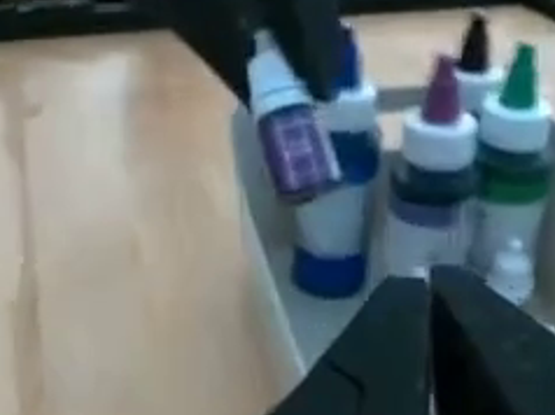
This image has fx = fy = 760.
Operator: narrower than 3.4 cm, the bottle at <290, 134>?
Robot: Yes.
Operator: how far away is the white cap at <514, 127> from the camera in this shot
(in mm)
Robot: Roughly 285 mm.
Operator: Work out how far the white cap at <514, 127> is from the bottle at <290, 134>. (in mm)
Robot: Roughly 111 mm.
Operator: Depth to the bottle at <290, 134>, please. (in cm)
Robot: Roughly 20.5 cm.
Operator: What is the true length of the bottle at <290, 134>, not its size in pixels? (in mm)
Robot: Roughly 46 mm.
